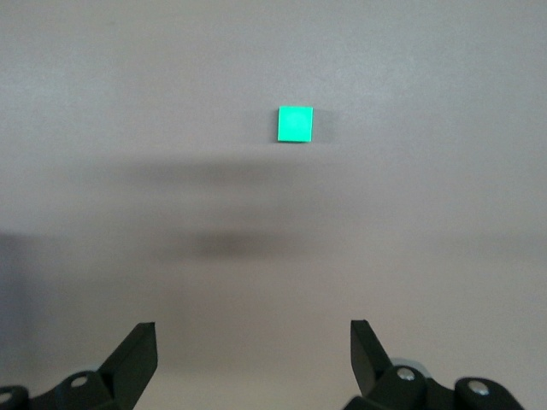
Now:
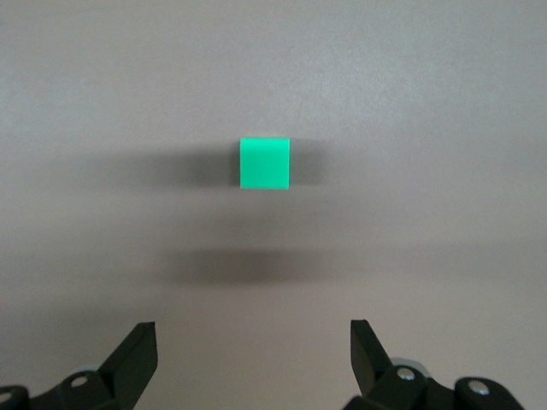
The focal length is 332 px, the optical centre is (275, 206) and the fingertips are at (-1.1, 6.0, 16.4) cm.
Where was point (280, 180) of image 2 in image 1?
[305, 136]
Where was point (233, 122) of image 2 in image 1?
[272, 96]
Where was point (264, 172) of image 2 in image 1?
[294, 130]
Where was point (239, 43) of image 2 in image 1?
[278, 40]
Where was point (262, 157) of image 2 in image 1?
[293, 120]
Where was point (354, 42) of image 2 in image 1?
[359, 42]
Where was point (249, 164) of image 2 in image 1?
[284, 124]
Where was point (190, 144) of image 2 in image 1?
[241, 110]
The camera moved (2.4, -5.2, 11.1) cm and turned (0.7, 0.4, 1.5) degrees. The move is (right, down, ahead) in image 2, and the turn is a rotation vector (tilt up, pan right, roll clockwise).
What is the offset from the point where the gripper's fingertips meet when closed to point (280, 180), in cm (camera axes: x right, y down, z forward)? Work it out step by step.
Same point in image 1: (305, 136)
Lens distortion: small
Without the rotation = (305, 136) rotated by (-0.7, -0.4, -1.5) degrees = (301, 140)
Disparity in y = 140 - 180 = -40 px
Pixels from centre = 140 - 206 = -66 px
Depth = (focal length * move down - pixels from centre * move ahead) / disparity = (332 * (-5.2) - (-66) * 11.1) / (-40) = (-1726.4 - (-732.6)) / (-40) = -993.8 / (-40) = 24.8 cm
Right of the camera = (x - centre x) * depth / focal length = (280 - 275) * 24.8 / 332 = 0.4 cm
Down from the camera = (y - centre y) * depth / focal length = (180 - 206) * 24.8 / 332 = -1.9 cm
Offset = (right, down, depth) - fingertips = (0.4, -1.9, 24.8) - (-1.1, 6.0, 16.4) = (1.5, -7.9, 8.4) cm
Would closing now pinch that exact spot? no
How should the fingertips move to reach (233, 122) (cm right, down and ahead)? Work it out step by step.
Same point in image 1: (272, 96)
Lens distortion: small
Without the rotation = (272, 96) rotated by (-0.7, -0.4, -1.5) degrees = (267, 101)
Disparity in x = 267 - 233 = 34 px
Pixels from centre = 267 - 275 = -8 px
Depth = (focal length * move right - pixels from centre * move ahead) / disparity = (332 * 2.4 - (-8) * 11.1) / 34 = (796.8 - (-88.8)) / 34 = 885.6 / 34 = 26.0 cm
Right of the camera = (x - centre x) * depth / focal length = (233 - 275) * 26.0 / 332 = -3.3 cm
Down from the camera = (y - centre y) * depth / focal length = (122 - 206) * 26.0 / 332 = -6.6 cm
Offset = (right, down, depth) - fingertips = (-3.3, -6.6, 26.0) - (-1.1, 6.0, 16.4) = (-2.2, -12.6, 9.6) cm
Would closing now pinch that exact spot? no
